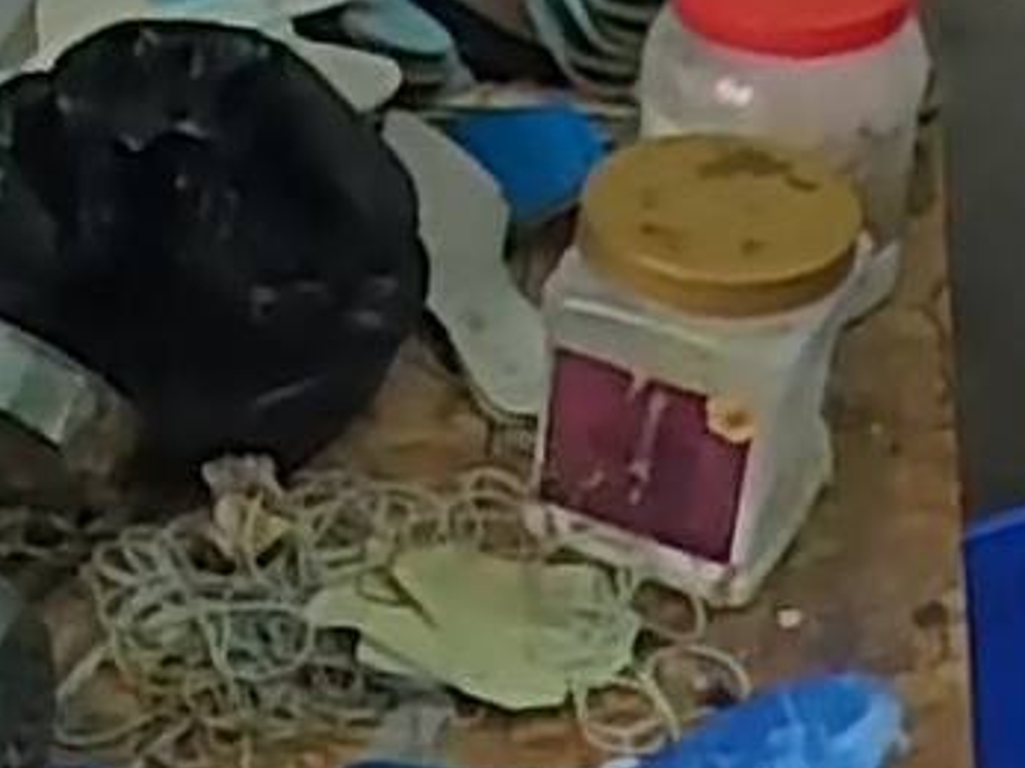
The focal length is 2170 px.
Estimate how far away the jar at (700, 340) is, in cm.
98.0
